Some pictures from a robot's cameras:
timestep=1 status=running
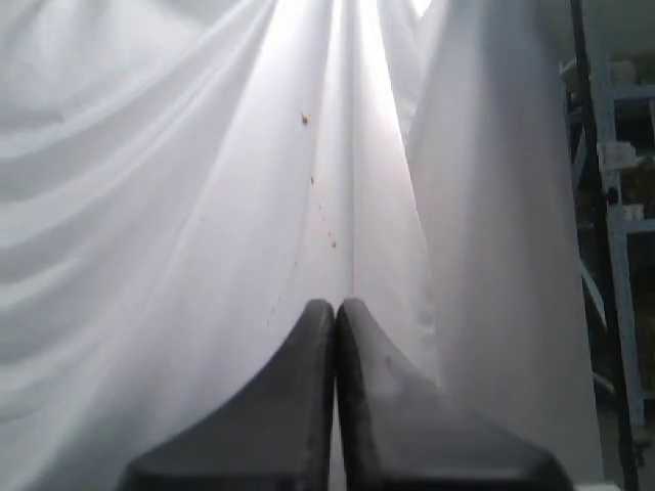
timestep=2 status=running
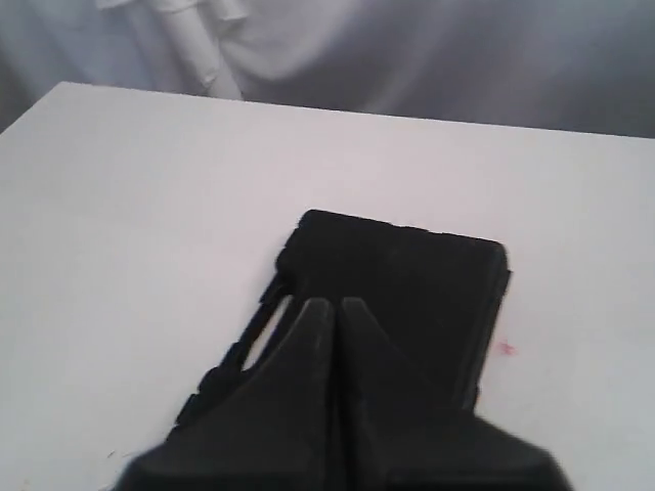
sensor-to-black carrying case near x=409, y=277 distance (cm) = 45
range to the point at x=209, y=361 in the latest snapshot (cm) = 51
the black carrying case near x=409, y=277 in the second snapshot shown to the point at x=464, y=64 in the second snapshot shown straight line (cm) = 45
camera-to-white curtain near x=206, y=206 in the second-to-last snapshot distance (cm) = 85
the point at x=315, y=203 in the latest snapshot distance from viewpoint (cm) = 62
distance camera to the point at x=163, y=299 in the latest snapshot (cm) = 57
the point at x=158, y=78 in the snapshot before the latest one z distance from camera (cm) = 79
